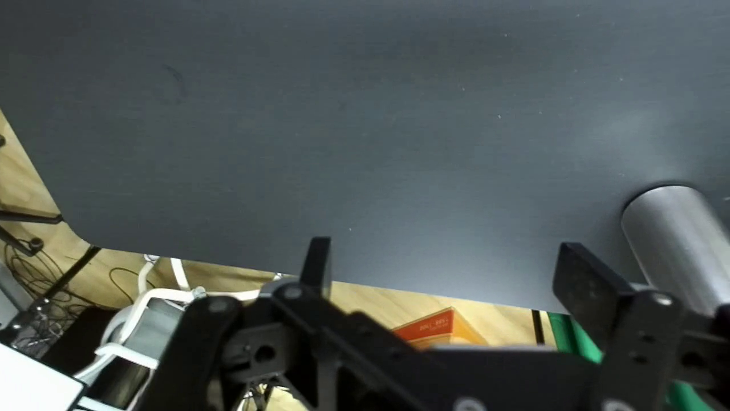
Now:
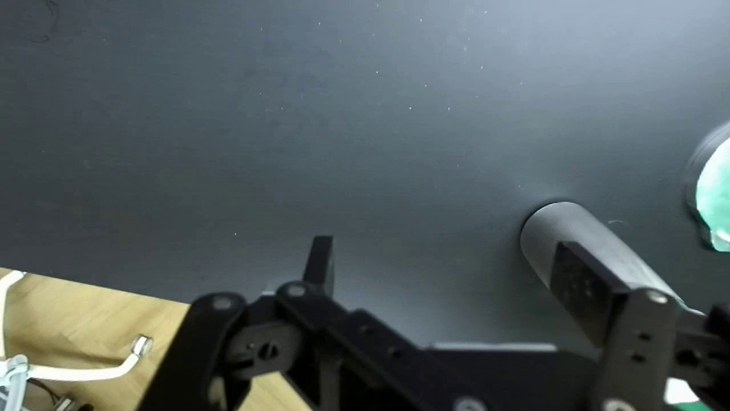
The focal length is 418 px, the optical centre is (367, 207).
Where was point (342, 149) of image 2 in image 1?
[436, 159]
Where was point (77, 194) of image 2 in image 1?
[226, 210]
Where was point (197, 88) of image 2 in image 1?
[301, 123]
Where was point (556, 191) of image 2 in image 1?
[664, 173]
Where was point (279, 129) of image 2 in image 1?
[377, 147]
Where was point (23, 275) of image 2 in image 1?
hidden
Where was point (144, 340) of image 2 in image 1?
hidden
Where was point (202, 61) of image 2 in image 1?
[302, 101]
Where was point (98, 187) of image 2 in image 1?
[240, 204]
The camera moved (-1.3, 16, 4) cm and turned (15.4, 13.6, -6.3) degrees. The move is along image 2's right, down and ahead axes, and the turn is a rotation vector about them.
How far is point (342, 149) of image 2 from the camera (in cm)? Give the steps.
Same point in image 1: (436, 159)
Lens distortion: small
Corrected for the turn = (436, 159) rotated by (-15.4, -13.6, 6.3) degrees = (334, 275)
Disparity in y = 275 − 149 = 126 px
Pixels from centre = 275 − 207 = 68 px
Depth = (focal length × move down − pixels from centre × move ahead) / disparity = (418 × 16 − 68 × 4) / 126 = (6688 − 272) / 126 = 6416 / 126 = 50.9 cm
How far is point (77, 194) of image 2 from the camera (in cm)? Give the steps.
Same point in image 1: (226, 210)
Lens distortion: small
Corrected for the turn = (226, 210) rotated by (-15.4, -13.6, 6.3) degrees = (89, 309)
Disparity in y = 309 − 194 = 115 px
Pixels from centre = 309 − 207 = 102 px
Depth = (focal length × move down − pixels from centre × move ahead) / disparity = (418 × 16 − 102 × 4) / 115 = (6688 − 408) / 115 = 6280 / 115 = 54.6 cm
